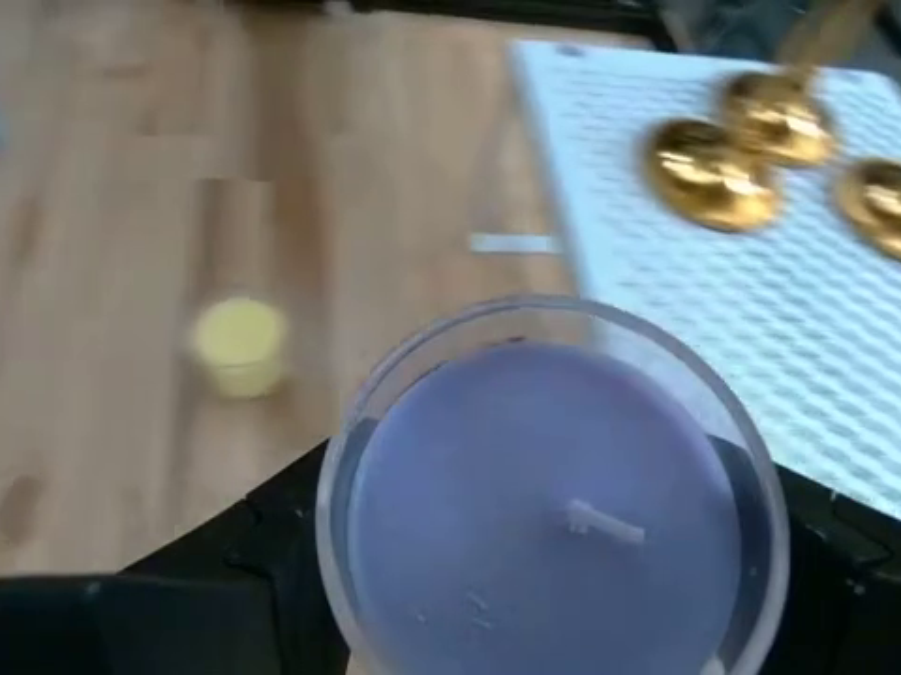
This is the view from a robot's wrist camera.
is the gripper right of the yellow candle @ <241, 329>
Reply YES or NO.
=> YES.
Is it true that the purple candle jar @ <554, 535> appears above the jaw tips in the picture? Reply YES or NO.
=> NO.
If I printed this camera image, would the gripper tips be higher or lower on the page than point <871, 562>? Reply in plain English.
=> In the camera image, the gripper tips appear higher than point <871, 562>.
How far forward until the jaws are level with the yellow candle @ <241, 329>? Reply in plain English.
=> Estimated 20.4 cm.
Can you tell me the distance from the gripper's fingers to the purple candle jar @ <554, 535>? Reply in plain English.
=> My estimate: 3.8 cm.
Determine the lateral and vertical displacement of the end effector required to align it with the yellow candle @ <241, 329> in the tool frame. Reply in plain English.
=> Move 13.0 cm left and 5.0 cm down.
